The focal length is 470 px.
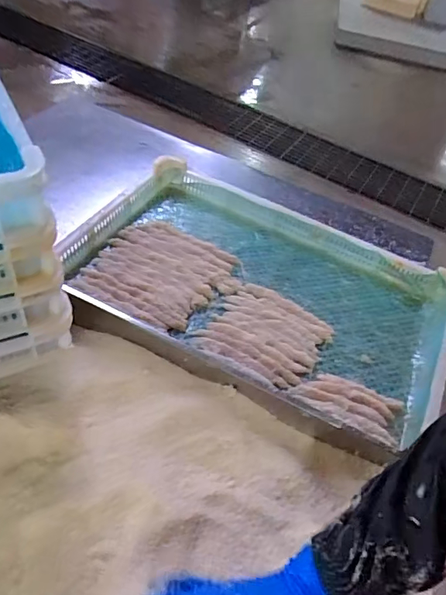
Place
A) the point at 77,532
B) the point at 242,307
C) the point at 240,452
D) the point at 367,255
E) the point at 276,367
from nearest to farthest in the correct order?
the point at 77,532
the point at 240,452
the point at 276,367
the point at 242,307
the point at 367,255

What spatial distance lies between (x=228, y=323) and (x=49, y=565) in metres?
0.367

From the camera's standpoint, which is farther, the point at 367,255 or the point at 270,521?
the point at 367,255

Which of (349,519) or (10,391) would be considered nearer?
(349,519)

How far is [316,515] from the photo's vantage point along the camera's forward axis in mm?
510

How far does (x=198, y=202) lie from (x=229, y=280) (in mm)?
231

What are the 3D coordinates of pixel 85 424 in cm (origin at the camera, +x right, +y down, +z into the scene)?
(-16.4, 15.2, 55.7)

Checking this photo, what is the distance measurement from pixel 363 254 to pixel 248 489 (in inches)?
19.13

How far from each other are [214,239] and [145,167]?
28.6 centimetres

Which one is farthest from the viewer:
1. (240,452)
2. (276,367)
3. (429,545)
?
(276,367)

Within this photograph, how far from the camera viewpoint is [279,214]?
0.863 metres

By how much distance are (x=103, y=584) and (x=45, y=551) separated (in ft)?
0.218

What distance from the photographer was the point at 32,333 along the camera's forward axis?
487mm

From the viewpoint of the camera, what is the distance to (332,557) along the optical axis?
0.374 metres

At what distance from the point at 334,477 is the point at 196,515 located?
0.165 meters

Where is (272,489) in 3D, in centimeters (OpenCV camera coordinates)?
(5.5, 21.6, 52.5)

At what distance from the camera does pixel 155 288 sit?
2.341ft

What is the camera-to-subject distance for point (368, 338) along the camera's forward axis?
2.401 feet

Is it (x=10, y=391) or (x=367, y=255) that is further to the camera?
(x=367, y=255)

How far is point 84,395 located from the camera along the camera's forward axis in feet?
1.882

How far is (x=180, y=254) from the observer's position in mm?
778

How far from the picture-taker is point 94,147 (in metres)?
1.037

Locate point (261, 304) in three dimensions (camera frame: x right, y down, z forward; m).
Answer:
(0.060, 0.010, 0.732)
